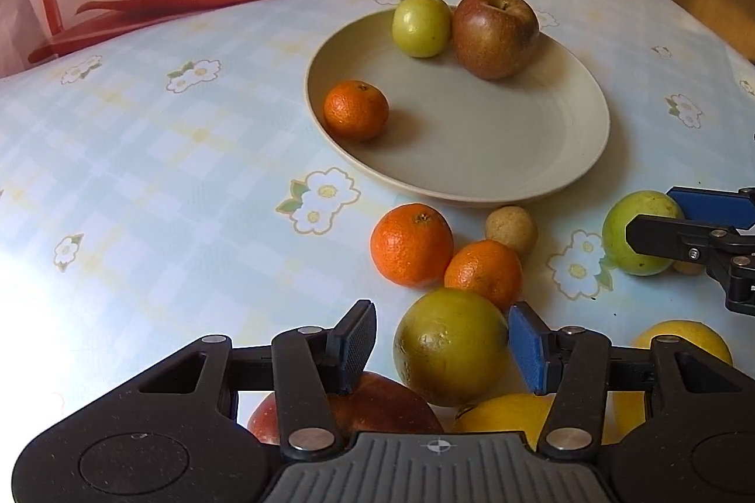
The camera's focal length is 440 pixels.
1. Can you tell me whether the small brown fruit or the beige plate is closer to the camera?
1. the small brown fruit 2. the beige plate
1
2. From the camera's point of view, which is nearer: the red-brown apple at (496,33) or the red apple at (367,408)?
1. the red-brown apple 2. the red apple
2
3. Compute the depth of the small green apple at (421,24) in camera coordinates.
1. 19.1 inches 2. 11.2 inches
2
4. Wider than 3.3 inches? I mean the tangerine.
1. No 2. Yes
1
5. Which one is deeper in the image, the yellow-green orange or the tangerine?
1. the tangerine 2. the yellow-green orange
1
